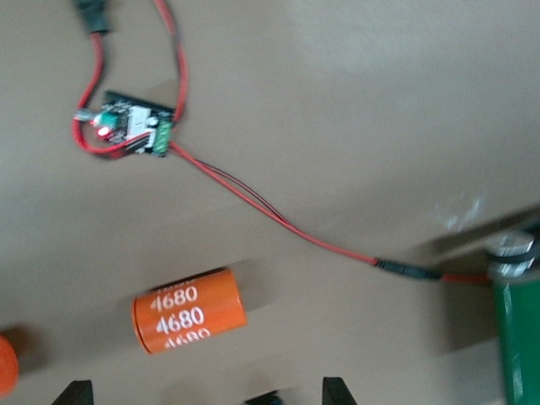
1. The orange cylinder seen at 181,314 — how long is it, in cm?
8
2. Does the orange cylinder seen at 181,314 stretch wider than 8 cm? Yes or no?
No
